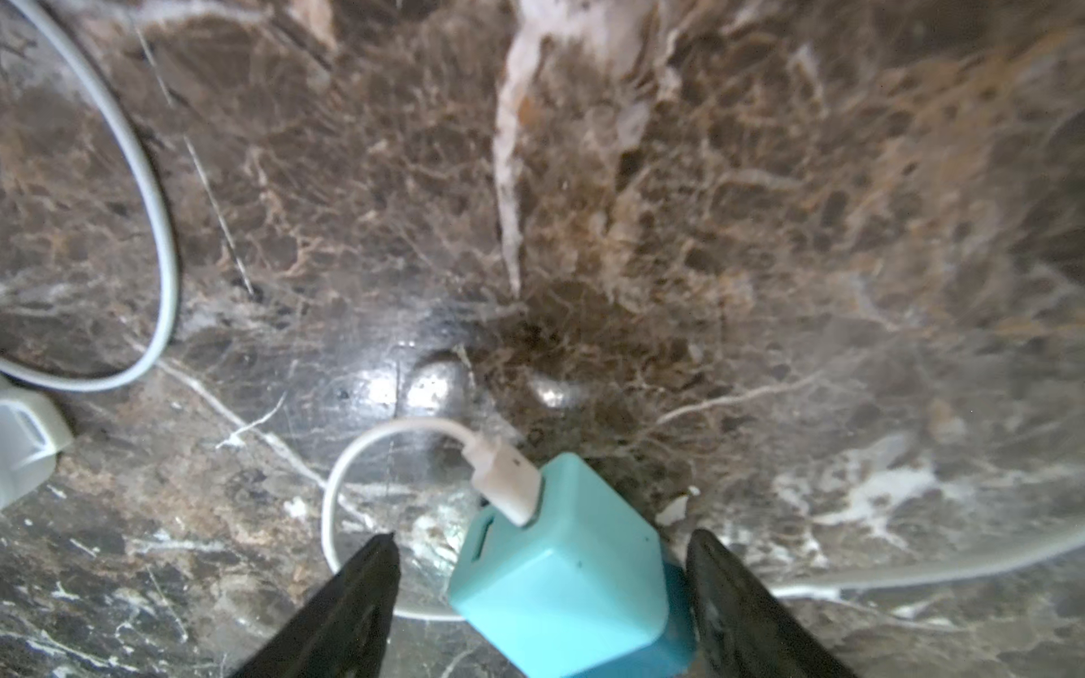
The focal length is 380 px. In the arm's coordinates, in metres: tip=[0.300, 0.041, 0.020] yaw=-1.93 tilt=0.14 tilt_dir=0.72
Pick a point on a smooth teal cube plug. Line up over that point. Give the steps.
Smooth teal cube plug: at (574, 582)
Going straight down, the gripper lands at: (543, 553)
Gap right in the image ≈ 0.009 m
Gap up in the image ≈ 0.011 m, after correcting for the viewing angle (in raw pixels, the point is below the landing spot)
Image right, in the arm's axes = (cos(yaw), sin(yaw)) = (cos(-1.93), sin(-1.93)) = (-0.352, -0.936)
Image up, in the arm's axes = (-sin(yaw), cos(yaw)) = (0.936, -0.352)
Move = gap right × image right + gap up × image up = 0.009 × (-0.352, -0.936) + 0.011 × (0.936, -0.352) = (0.007, -0.012) m
Goal = tip + move = (0.300, 0.041) + (0.007, -0.012) = (0.307, 0.029) m
Length of the move = √(0.007² + (-0.012)²) = 0.014 m
Lined up before the move (within 0.02 m)? 0.014 < 0.02, so yes
